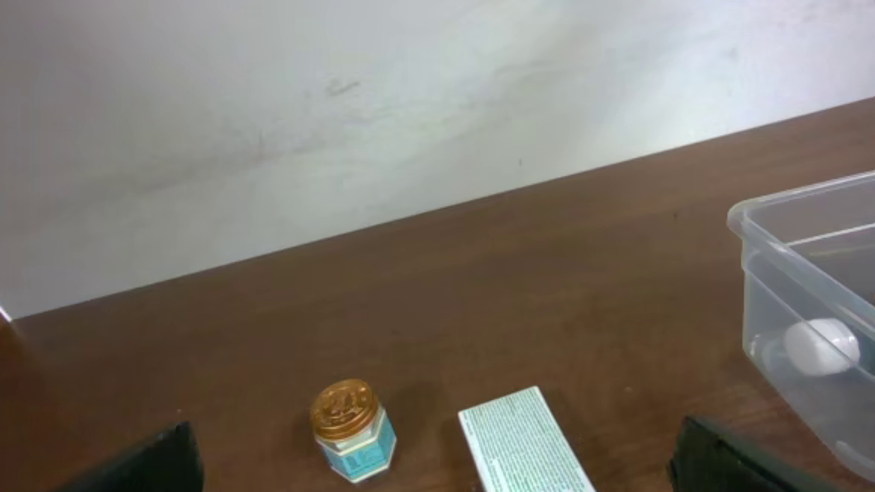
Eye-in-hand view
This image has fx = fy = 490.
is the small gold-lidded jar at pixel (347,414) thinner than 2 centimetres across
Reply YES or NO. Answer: NO.
